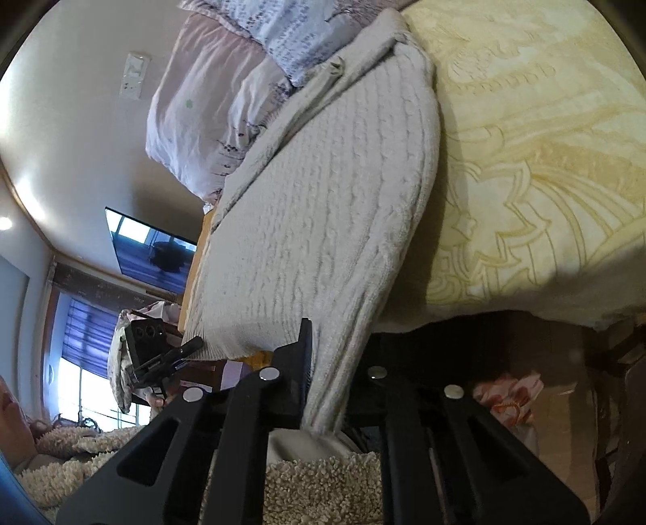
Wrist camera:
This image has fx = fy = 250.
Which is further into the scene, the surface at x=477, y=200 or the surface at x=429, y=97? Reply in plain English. The surface at x=429, y=97 lies farther out.
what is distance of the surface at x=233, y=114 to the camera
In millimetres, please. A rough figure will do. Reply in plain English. Somewhere near 461 millimeters.
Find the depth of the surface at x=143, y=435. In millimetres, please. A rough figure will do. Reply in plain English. About 43 millimeters from the camera.
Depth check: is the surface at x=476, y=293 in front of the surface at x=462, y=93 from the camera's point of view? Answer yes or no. yes
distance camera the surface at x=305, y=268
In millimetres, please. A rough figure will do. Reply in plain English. Roughly 157 millimeters from the viewpoint.
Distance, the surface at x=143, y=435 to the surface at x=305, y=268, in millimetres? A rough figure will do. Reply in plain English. Best guess: 129 millimeters.
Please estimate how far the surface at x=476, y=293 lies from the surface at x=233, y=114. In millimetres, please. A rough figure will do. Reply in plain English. Straight line: 575 millimeters.
